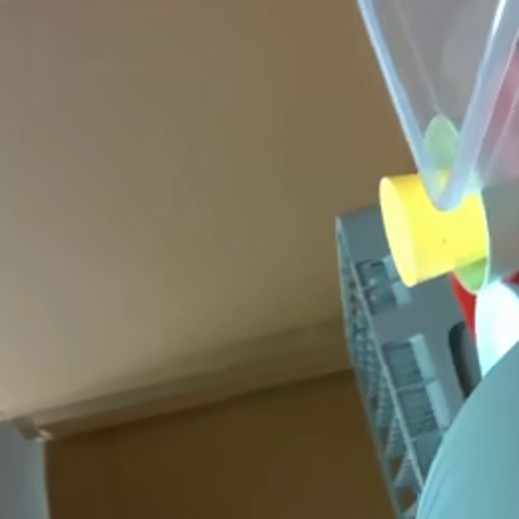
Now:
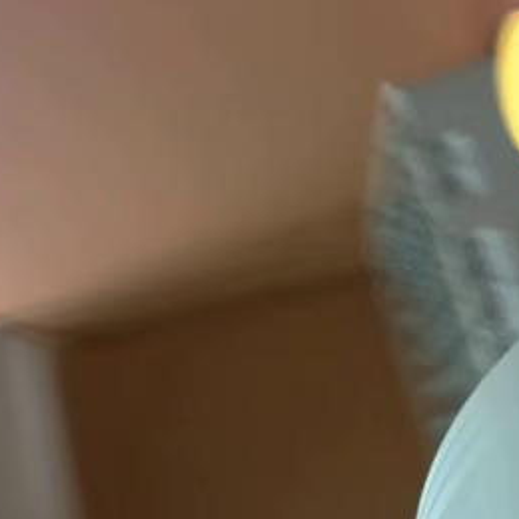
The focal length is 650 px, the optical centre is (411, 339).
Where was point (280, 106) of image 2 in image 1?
[249, 231]
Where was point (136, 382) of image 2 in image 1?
[128, 476]
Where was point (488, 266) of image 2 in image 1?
[412, 367]
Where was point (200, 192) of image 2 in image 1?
[184, 303]
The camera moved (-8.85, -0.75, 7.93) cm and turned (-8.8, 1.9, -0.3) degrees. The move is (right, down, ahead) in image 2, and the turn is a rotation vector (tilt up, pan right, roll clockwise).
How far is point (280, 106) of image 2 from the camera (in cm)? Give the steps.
Match in image 1: (249, 231)
Lens distortion: small
With the camera's turn undone = (249, 231) rotated by (8.8, -1.9, 0.3) degrees = (220, 122)
Shift in x = 220 - 280 = -60 px
Pixels from centre = 220 - 411 = -191 px
Depth = (focal length * move right - pixels from centre * move ahead) / shift = (650 * (-8.85) - (-191) * 7.93) / (-60) = (-5752.5 - (-1514.63)) / (-60) = -4237.87 / (-60) = 70.6 cm
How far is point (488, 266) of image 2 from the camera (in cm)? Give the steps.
Match in image 1: (412, 367)
Lens distortion: small
With the camera's turn undone = (412, 367) rotated by (8.8, -1.9, 0.3) degrees = (390, 267)
Shift in x = 390 - 488 = -98 px
Pixels from centre = 390 - 411 = -21 px
Depth = (focal length * move right - pixels from centre * move ahead) / shift = (650 * (-8.85) - (-21) * 7.93) / (-98) = (-5752.5 - (-166.53)) / (-98) = -5585.97 / (-98) = 57.0 cm
